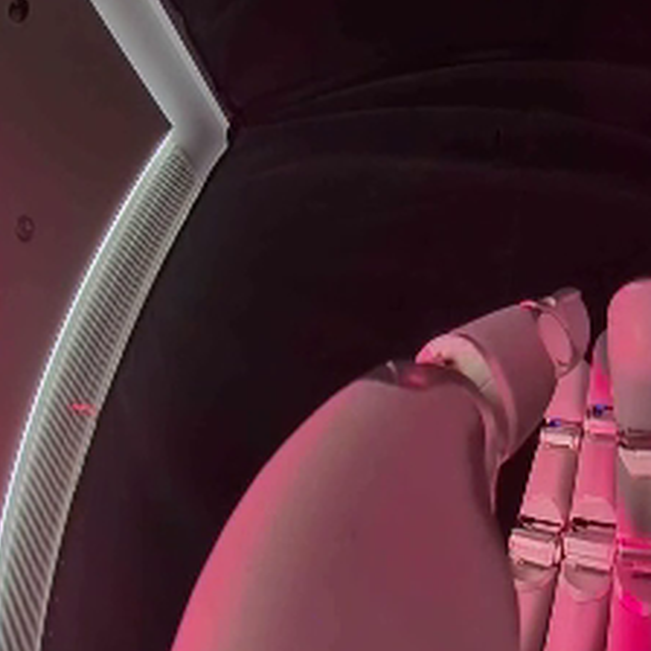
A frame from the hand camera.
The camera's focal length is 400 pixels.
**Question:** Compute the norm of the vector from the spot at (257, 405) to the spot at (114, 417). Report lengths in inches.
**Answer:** around 28.5 inches

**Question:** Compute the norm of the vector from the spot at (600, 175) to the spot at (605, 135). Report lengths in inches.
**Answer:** around 5.0 inches

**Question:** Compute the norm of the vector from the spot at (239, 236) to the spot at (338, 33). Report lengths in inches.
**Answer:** around 27.7 inches

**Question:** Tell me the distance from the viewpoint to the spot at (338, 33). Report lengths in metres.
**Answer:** around 1.403 metres

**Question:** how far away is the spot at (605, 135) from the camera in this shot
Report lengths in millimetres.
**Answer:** around 707 millimetres

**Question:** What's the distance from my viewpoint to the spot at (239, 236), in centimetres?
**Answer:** around 129.9 centimetres

